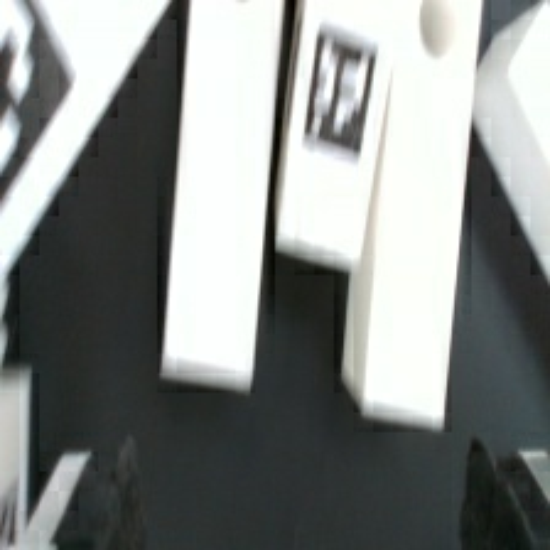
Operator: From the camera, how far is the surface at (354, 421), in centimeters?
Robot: 17.2 cm
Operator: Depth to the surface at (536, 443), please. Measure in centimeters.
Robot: 18.0 cm
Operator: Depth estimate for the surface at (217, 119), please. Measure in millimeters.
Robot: 132 mm
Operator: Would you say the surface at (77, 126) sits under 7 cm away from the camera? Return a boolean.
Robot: false
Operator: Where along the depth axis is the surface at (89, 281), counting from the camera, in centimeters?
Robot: 15.9 cm
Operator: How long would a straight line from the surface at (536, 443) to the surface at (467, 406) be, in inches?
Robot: 1.4 in
